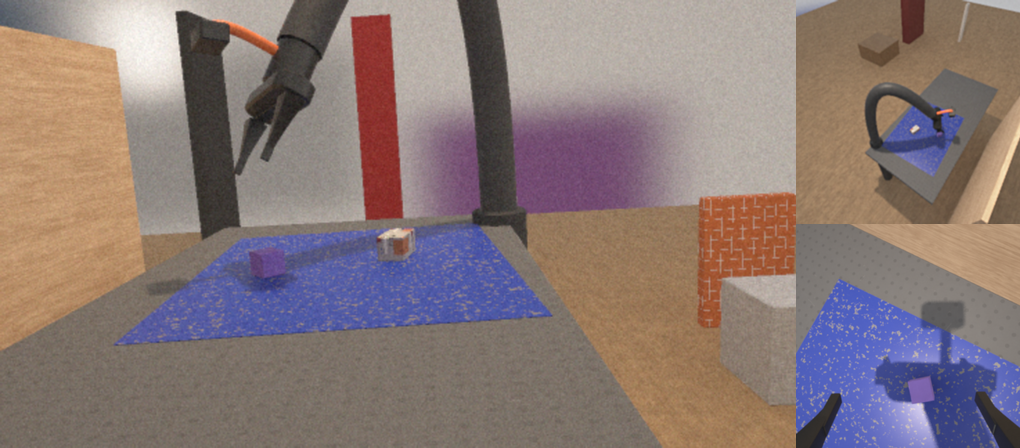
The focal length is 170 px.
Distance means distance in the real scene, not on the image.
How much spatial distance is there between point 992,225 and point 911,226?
0.246m

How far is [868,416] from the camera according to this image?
0.272 m

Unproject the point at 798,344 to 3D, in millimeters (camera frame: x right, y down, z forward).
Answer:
(-205, 16, 314)

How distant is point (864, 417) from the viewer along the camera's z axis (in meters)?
0.272

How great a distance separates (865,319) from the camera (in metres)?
0.299

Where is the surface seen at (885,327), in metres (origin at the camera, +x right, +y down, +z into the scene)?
(-0.039, -0.015, 0.291)

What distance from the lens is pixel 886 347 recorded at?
0.935ft

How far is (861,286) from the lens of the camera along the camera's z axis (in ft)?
1.023

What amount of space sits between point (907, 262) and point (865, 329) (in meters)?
0.141

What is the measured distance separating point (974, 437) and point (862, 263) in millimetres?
341

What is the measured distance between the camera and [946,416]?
25.3 centimetres

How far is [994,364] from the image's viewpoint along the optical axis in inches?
10.03

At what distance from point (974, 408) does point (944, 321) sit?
0.138m

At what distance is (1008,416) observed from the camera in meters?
0.241

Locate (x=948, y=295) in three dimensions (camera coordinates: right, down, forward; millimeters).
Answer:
(66, -66, 283)

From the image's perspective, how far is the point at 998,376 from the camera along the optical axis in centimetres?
25.1
